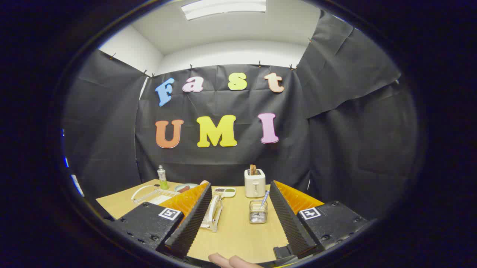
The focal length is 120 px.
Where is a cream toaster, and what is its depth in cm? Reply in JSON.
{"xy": [255, 183], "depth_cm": 65.3}
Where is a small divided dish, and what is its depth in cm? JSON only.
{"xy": [224, 191], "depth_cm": 73.5}
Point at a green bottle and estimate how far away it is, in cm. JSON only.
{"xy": [162, 178], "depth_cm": 69.2}
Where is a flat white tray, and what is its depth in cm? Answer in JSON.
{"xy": [149, 194], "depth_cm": 44.4}
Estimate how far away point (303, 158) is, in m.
1.03
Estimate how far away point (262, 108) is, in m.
1.10
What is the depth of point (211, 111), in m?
1.07
